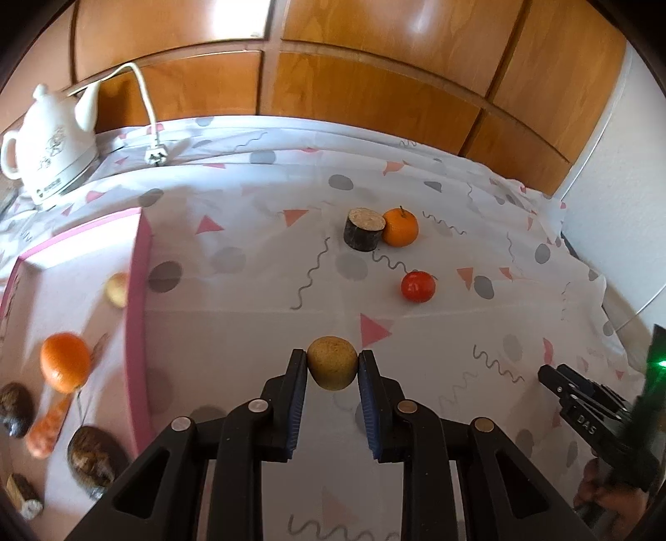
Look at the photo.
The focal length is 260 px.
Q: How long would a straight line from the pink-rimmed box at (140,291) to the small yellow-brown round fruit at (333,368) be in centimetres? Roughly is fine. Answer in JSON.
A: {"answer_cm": 15}
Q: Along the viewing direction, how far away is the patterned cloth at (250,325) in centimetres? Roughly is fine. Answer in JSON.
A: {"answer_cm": 17}
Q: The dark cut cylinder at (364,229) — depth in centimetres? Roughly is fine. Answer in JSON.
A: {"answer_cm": 22}
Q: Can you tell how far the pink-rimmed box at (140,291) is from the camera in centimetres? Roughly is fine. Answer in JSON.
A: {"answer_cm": 15}
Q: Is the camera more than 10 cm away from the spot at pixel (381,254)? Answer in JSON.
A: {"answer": true}
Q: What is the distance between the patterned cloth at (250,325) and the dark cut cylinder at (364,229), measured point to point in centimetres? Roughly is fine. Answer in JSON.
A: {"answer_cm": 12}
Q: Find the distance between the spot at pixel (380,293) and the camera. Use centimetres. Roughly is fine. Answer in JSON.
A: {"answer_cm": 21}
